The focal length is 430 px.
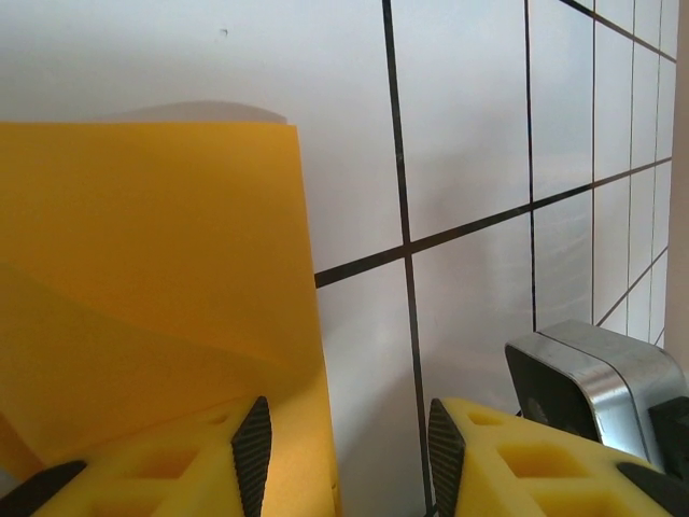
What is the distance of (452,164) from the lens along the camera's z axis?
0.153 m

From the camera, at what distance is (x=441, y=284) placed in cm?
15.3

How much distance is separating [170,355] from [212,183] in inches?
1.33

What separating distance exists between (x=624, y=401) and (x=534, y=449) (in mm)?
43

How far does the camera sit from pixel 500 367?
7.54 inches

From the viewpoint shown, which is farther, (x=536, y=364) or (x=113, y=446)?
(x=536, y=364)

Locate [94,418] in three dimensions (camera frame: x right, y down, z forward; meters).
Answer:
(-0.042, 0.027, 0.071)

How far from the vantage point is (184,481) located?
0.197ft

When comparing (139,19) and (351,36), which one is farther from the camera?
(351,36)

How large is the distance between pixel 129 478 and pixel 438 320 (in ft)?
0.371

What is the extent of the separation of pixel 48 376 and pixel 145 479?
2.3cm

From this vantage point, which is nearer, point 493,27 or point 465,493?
point 465,493

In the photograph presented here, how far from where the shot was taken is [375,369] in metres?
0.130

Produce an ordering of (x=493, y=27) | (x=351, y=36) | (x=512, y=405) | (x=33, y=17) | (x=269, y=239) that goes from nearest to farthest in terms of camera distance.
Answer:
(x=33, y=17)
(x=269, y=239)
(x=351, y=36)
(x=493, y=27)
(x=512, y=405)

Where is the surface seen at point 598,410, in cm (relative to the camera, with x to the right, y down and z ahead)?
(6.0, 3.5, 9.9)

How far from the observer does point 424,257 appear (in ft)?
0.472

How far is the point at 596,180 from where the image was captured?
27.8 centimetres

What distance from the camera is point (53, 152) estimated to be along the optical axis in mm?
65

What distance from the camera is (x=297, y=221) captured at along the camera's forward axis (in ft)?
0.324

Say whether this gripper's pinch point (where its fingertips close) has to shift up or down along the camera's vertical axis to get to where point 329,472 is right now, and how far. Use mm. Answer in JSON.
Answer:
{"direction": "down", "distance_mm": 22}

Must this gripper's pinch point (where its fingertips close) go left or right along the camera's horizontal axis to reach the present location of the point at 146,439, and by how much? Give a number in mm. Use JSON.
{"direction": "left", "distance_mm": 35}

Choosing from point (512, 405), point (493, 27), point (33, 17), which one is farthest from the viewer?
point (512, 405)

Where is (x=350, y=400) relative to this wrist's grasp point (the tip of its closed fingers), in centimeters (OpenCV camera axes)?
(0.1, 0.6, 2.9)

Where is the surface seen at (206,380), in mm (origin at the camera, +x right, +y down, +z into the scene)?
(-27, 24, 85)

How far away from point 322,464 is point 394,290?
0.054 m

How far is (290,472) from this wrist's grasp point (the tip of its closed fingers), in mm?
24

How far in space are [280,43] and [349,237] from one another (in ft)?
0.167
